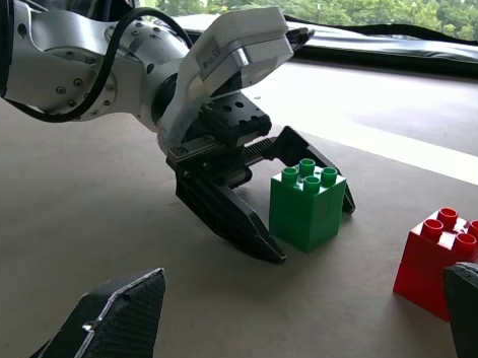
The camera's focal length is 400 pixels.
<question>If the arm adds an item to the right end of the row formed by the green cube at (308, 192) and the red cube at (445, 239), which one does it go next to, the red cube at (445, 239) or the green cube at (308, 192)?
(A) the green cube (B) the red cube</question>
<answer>B</answer>
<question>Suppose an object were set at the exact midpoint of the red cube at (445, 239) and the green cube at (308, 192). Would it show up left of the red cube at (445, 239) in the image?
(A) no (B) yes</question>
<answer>B</answer>
